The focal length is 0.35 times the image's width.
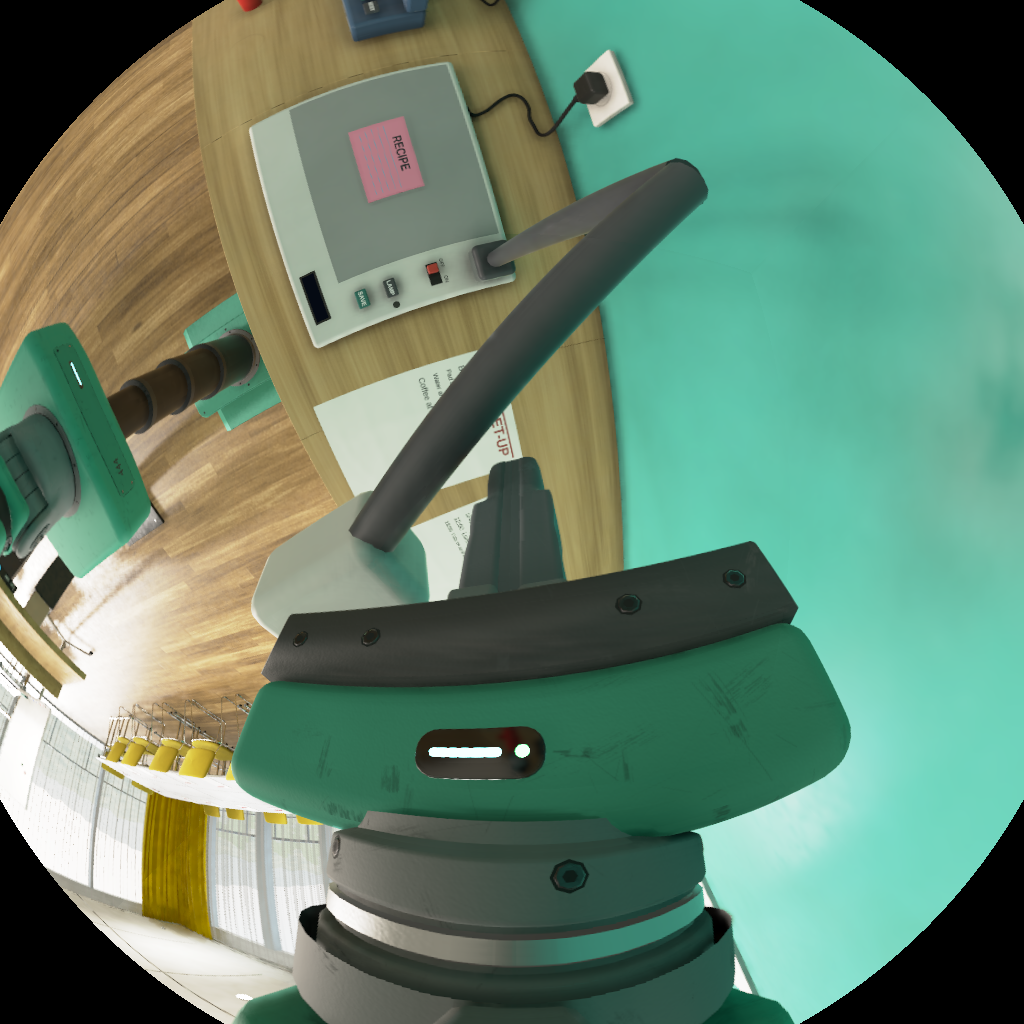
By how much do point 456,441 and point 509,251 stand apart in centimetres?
27.7

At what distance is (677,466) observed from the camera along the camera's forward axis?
46.3 cm

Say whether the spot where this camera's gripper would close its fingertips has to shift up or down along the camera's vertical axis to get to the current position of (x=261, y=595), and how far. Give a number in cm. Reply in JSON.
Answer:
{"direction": "down", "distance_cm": 5.0}

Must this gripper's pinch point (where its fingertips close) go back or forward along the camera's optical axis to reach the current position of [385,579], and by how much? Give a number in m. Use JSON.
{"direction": "back", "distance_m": 0.024}

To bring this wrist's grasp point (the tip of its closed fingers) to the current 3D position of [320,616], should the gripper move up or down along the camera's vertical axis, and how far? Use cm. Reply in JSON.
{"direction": "down", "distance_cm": 3.9}

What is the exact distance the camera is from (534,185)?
357 millimetres

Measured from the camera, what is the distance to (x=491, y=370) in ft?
0.33

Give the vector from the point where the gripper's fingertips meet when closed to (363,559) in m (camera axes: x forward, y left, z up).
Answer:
(-0.031, 0.057, -0.031)

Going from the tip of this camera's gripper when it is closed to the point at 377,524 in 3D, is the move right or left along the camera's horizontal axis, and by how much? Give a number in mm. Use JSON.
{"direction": "left", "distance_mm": 50}

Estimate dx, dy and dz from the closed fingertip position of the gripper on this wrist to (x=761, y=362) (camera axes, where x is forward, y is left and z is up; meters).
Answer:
(0.092, -0.223, 0.121)

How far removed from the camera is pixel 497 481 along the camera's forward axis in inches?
5.21

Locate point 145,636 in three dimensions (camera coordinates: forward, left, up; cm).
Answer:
(154.6, 283.0, -96.1)

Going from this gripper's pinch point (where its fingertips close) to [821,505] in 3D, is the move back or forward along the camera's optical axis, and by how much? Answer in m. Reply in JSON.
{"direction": "forward", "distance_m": 0.075}

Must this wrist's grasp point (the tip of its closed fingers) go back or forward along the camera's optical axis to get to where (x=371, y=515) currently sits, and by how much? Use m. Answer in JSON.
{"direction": "back", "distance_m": 0.032}

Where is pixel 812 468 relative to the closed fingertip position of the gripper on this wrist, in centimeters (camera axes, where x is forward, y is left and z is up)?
(7.6, -25.8, 2.4)

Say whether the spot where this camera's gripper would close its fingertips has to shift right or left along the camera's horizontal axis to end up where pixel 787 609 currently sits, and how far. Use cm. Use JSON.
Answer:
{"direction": "right", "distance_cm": 4.4}

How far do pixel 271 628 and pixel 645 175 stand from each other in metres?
0.25

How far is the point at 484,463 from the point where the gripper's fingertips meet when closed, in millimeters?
451

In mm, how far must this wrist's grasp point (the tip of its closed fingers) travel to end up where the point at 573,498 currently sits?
545
